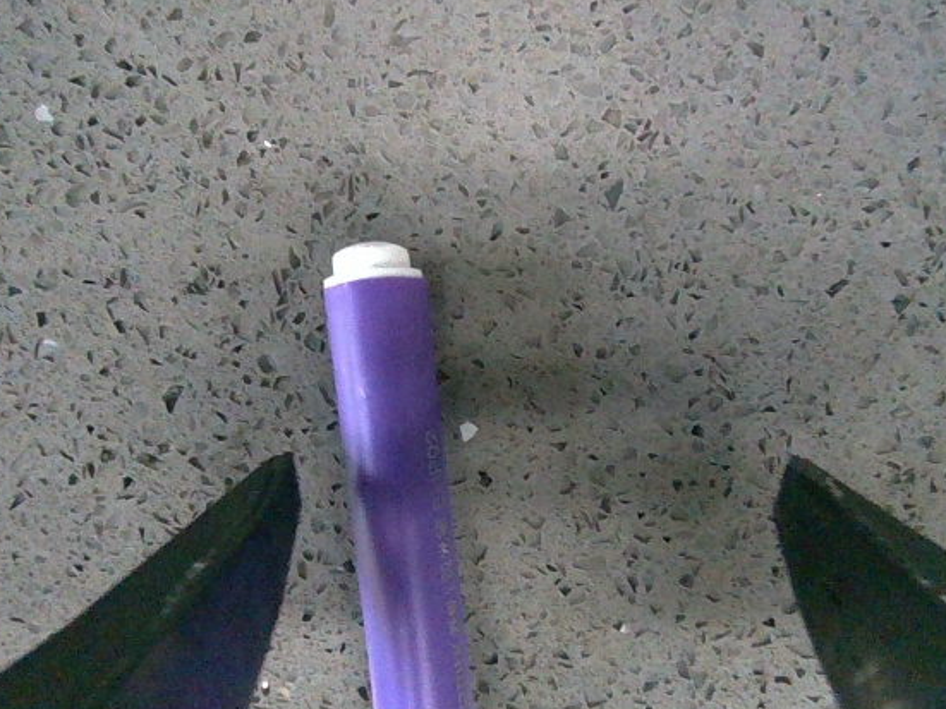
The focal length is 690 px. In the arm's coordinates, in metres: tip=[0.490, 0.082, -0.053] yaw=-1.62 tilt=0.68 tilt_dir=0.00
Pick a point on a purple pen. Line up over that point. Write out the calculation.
Purple pen: pixel (378, 313)
Going straight down, the gripper lands at: (522, 479)
Gap right in the picture ≈ -0.023 m
Gap up in the picture ≈ 0.025 m
Picture right, in the arm's axes = (cos(yaw), sin(yaw)) = (cos(-1.62), sin(-1.62)) = (-0.049, -0.999)
Picture up, in the arm's axes = (-sin(yaw), cos(yaw)) = (0.999, -0.049)
Move = gap right * picture right + gap up * picture up = -0.023 * (-0.049, -0.999) + 0.025 * (0.999, -0.049) = (0.026, 0.022) m
New position = tip + move = (0.490, 0.082) + (0.026, 0.022) = (0.516, 0.104) m
Distance to move = sqrt(0.026^2 + 0.022^2) = 0.034 m
Lined up before moving (within 0.02 m)? 0.034 >= 0.02, so no
